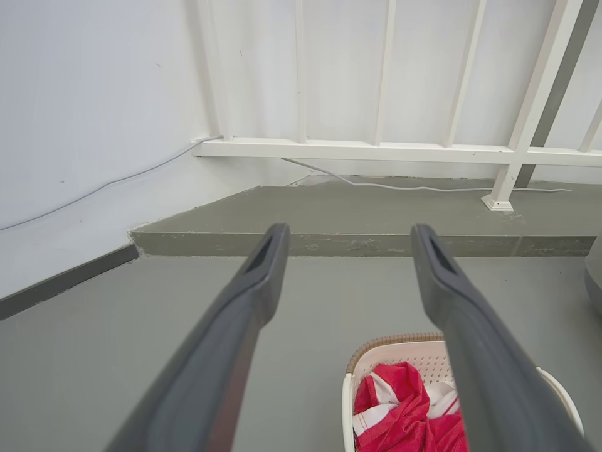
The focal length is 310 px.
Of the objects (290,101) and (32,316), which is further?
(290,101)

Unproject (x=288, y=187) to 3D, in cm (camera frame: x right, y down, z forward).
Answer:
(-3.8, -12.5, 99.8)

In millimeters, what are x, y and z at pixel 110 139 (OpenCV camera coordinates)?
(-401, -184, 685)

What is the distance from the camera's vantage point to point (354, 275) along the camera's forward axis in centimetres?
76.1

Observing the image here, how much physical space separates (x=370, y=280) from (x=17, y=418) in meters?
0.690

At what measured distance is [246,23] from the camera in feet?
2.437

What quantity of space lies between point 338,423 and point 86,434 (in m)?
0.395

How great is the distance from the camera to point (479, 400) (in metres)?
0.059

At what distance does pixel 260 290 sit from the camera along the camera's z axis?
0.270 feet

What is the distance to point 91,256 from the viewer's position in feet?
2.579

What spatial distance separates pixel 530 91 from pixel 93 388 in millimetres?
1130

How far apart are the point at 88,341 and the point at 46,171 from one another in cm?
34.6

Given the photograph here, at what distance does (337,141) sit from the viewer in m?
0.807

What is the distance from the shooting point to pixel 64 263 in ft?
2.472

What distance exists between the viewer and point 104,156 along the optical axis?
0.694m

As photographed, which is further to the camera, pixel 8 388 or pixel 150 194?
pixel 150 194

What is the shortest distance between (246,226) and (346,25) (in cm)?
61.1

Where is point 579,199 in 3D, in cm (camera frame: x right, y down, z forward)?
(93.1, -8.8, 90.6)

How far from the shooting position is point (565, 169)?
97.2cm

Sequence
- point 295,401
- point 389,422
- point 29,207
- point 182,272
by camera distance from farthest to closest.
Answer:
point 182,272, point 29,207, point 295,401, point 389,422

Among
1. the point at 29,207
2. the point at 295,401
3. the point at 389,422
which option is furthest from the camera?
the point at 29,207

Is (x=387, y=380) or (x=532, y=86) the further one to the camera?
(x=532, y=86)

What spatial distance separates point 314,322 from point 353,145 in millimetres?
449
